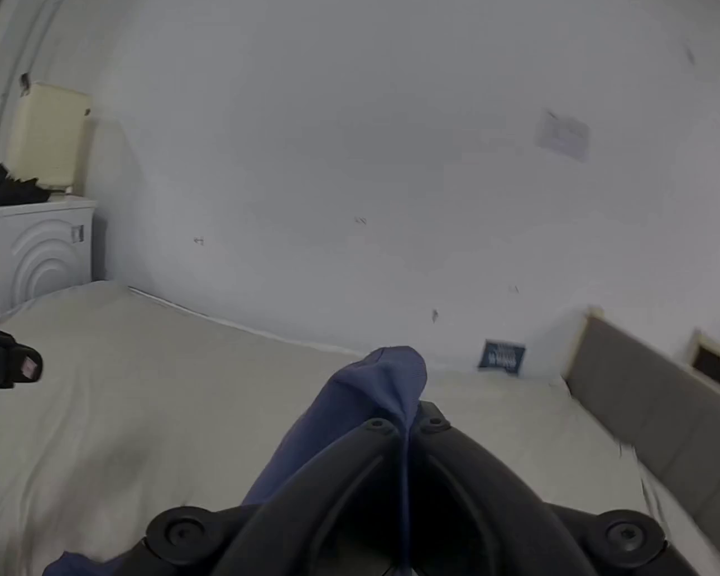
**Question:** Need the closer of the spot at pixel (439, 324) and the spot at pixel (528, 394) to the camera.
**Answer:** the spot at pixel (528, 394)

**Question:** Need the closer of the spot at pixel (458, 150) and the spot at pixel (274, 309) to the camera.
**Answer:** the spot at pixel (458, 150)

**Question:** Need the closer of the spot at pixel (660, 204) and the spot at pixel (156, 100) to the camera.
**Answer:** the spot at pixel (660, 204)

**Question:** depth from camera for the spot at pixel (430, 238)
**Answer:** 1.088 meters

